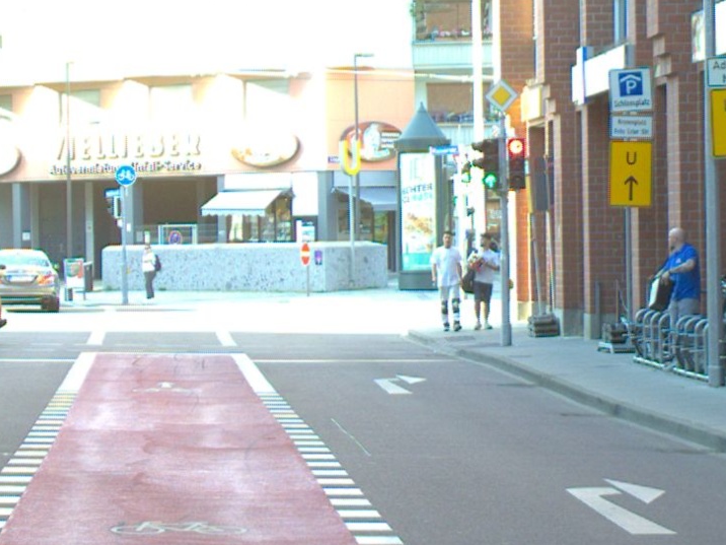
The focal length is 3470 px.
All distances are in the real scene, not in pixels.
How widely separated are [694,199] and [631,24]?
21.1 feet

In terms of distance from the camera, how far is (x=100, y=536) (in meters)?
19.3

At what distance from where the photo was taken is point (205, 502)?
2169 cm

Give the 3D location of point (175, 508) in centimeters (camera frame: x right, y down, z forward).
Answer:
(-114, 143, 2108)

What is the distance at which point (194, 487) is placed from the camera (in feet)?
75.2

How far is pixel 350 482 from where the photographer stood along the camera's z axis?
23.7 m

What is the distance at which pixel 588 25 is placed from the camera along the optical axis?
5770 cm

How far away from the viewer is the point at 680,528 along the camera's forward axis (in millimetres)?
19836

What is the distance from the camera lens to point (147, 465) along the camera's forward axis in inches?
983

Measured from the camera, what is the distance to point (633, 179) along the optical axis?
177ft

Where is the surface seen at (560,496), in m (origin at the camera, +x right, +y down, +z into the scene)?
(1.26, 1.42, 22.27)

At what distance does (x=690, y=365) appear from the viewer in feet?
131

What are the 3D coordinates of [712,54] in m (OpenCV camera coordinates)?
(4.46, -2.77, 44.48)

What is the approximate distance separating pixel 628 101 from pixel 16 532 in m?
35.6
